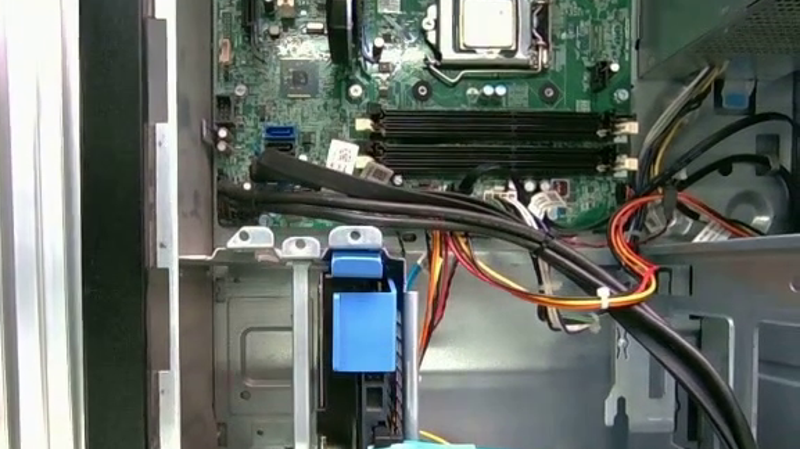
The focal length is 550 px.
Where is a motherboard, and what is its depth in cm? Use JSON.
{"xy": [422, 67], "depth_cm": 31.9}
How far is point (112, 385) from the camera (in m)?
0.162
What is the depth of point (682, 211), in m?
0.294
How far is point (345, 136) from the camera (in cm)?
31.9
